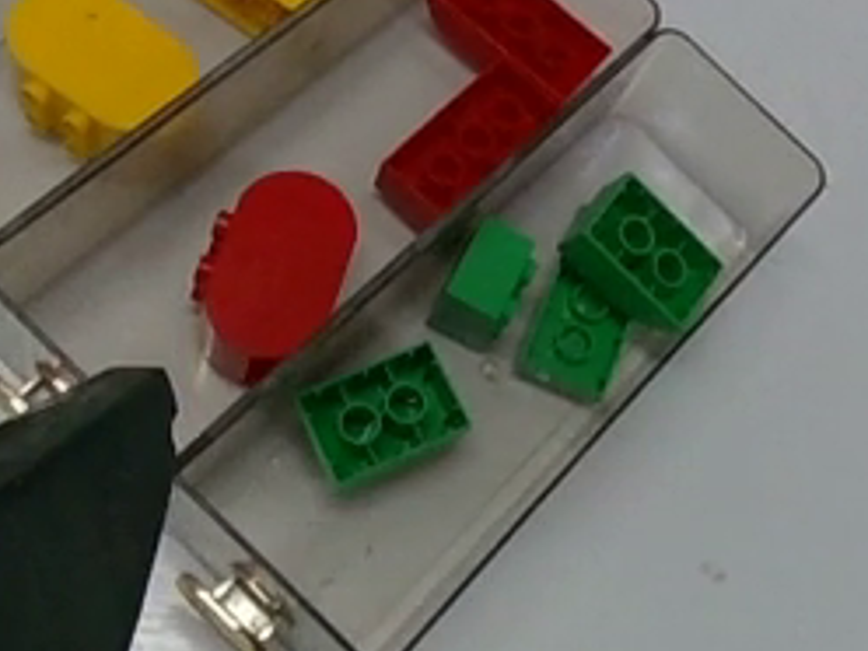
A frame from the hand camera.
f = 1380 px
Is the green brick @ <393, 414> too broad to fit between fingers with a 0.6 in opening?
Yes.
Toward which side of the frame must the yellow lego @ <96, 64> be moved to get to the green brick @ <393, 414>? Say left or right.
Right.
